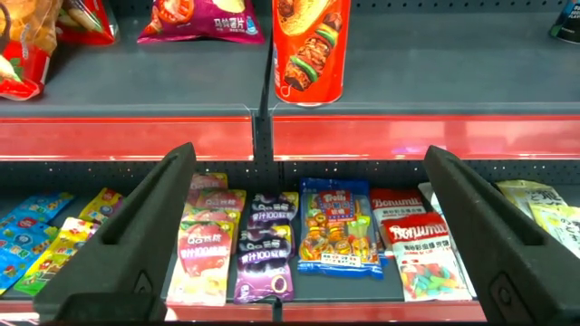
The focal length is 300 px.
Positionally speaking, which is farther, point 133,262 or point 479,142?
point 479,142

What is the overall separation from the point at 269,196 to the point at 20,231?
56.2 centimetres

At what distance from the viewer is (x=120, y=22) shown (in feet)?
1.45

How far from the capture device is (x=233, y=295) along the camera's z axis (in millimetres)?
549

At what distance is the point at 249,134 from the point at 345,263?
1.298 feet

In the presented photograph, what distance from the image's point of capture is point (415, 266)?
0.57 metres

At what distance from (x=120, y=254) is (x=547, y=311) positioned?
0.10m

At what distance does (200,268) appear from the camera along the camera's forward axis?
57.0 cm

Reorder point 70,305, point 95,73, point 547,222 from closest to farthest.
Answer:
point 70,305
point 95,73
point 547,222

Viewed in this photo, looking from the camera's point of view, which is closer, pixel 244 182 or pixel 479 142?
pixel 479 142

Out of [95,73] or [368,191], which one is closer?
[95,73]

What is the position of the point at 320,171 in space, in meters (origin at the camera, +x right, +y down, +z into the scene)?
(0.076, 0.007, 0.705)

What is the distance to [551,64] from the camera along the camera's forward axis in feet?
1.02

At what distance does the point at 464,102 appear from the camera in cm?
25.6

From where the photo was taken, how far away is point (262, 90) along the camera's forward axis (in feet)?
0.95

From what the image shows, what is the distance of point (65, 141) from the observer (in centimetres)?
26.7

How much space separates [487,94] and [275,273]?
17.85 inches

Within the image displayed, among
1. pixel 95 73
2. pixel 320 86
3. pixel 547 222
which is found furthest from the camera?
pixel 547 222

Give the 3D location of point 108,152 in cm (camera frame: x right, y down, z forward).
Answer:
(-16.6, -1.5, 27.1)

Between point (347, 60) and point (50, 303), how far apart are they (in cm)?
33.1

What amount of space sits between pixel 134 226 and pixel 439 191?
0.11m

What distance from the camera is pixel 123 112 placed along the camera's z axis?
0.26m

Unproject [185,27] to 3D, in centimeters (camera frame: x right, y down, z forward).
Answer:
(-13.3, -18.2, 37.8)
